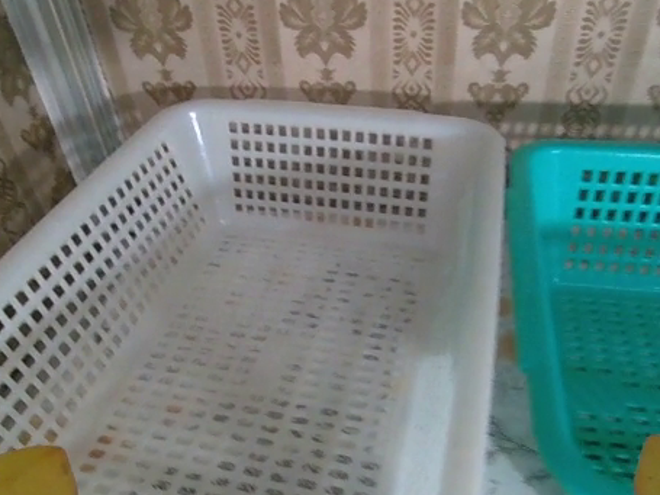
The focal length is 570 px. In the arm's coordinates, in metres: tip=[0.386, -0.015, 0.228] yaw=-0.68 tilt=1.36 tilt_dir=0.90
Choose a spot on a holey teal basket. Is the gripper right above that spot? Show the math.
Holey teal basket: pixel (659, 251)
Where the gripper would land: below the picture
Offset right in the picture ~ 0.216 m
Offset up in the picture ~ 0.270 m
Picture right, in the arm's axes = (cos(yaw), sin(yaw)) = (cos(-0.68), sin(-0.68)) = (0.778, -0.629)
Picture up, in the arm's axes = (-sin(yaw), cos(yaw)) = (0.629, 0.778)
Move = offset right * picture right + offset up * picture up = 0.216 * (0.778, -0.629) + 0.270 * (0.629, 0.778) = (0.338, 0.074) m
Target = tip + move = (0.386, -0.015) + (0.338, 0.074) = (0.724, 0.059) m
Distance to move = sqrt(0.338**2 + 0.074**2) = 0.346 m
Lined up (within 0.02 m)? 0.346 >= 0.02, so no
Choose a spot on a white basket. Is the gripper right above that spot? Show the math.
White basket: pixel (245, 324)
Where the gripper would land: below the picture
Offset right in the picture ~ -0.081 m
Offset up in the picture ~ 0.240 m
Picture right, in the arm's axes = (cos(yaw), sin(yaw)) = (cos(-0.68), sin(-0.68)) = (0.778, -0.629)
Picture up, in the arm's axes = (-sin(yaw), cos(yaw)) = (0.629, 0.778)
Move = offset right * picture right + offset up * picture up = -0.081 * (0.778, -0.629) + 0.240 * (0.629, 0.778) = (0.088, 0.238) m
Target = tip + move = (0.386, -0.015) + (0.088, 0.238) = (0.474, 0.223) m
Distance to move = sqrt(0.088**2 + 0.238**2) = 0.254 m
Lined up (within 0.02 m)? 0.254 >= 0.02, so no
